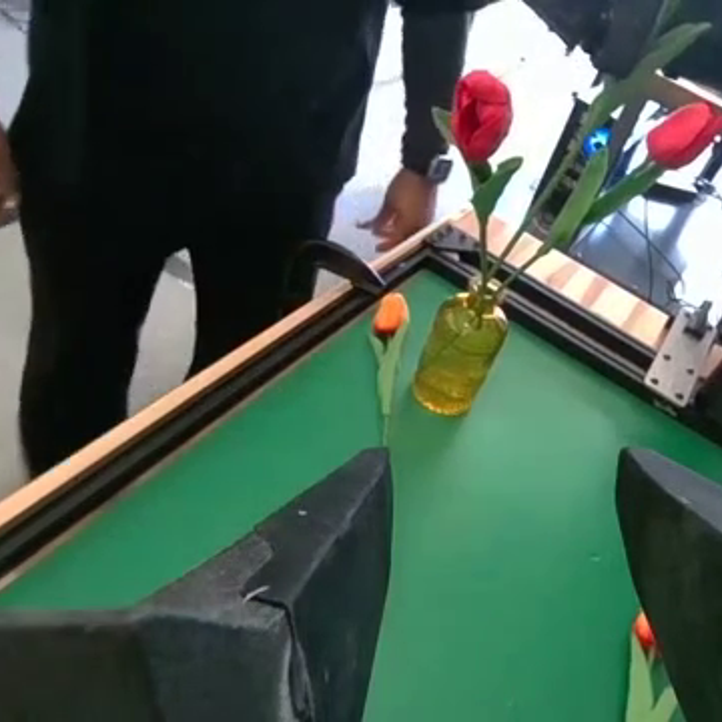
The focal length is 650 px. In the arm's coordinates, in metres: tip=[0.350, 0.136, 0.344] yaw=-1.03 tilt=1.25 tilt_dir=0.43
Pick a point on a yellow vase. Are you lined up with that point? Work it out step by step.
Yellow vase: pixel (468, 329)
Spot straight below the gripper: below the image
Error right in the image ≈ 0.080 m
Error up in the image ≈ 0.371 m
Image right, in the arm's axes = (cos(yaw), sin(yaw)) = (cos(-1.03), sin(-1.03)) = (0.515, -0.857)
Image up, in the arm's axes = (-sin(yaw), cos(yaw)) = (0.857, 0.515)
Move = error right * image right + error up * image up = 0.080 * (0.515, -0.857) + 0.371 * (0.857, 0.515) = (0.359, 0.123) m
Goal = tip + move = (0.350, 0.136) + (0.359, 0.123) = (0.709, 0.259) m
Length of the move = sqrt(0.359^2 + 0.123^2) = 0.379 m
Lined up (within 0.02 m)? 0.379 >= 0.02, so no
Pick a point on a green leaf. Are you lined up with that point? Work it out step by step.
Green leaf: pixel (588, 187)
Spot straight below the gripper: below the image
Error right in the image ≈ 0.109 m
Error up in the image ≈ 0.335 m
Image right, in the arm's axes = (cos(yaw), sin(yaw)) = (cos(-1.03), sin(-1.03)) = (0.515, -0.857)
Image up, in the arm's axes = (-sin(yaw), cos(yaw)) = (0.857, 0.515)
Move = error right * image right + error up * image up = 0.109 * (0.515, -0.857) + 0.335 * (0.857, 0.515) = (0.343, 0.079) m
Goal = tip + move = (0.350, 0.136) + (0.343, 0.079) = (0.693, 0.215) m
Length of the move = sqrt(0.343^2 + 0.079^2) = 0.352 m
Lined up (within 0.02 m)? 0.352 >= 0.02, so no
